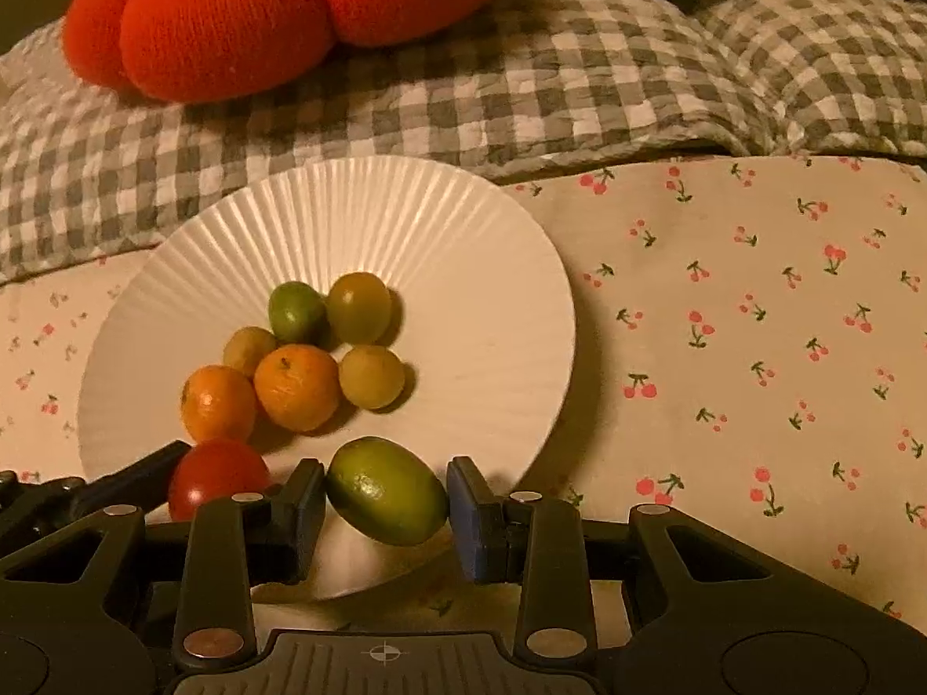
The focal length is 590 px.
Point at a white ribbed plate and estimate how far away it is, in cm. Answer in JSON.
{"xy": [474, 272], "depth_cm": 24.6}
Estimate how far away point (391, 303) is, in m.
0.26
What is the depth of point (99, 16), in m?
0.30
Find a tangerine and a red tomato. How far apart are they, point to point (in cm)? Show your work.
Tangerine: pixel (296, 378), depth ≈ 22.8 cm
Red tomato: pixel (213, 470), depth ≈ 17.0 cm
Gap in the image plane ≈ 3.0 cm
Depth gap = 22.8 - 17.0 = 5.8 cm
Straight-line distance = √(gap in the image plane² + depth gap²) = √(3.0² + 5.8²) = 6.5 cm
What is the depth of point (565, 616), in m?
0.06
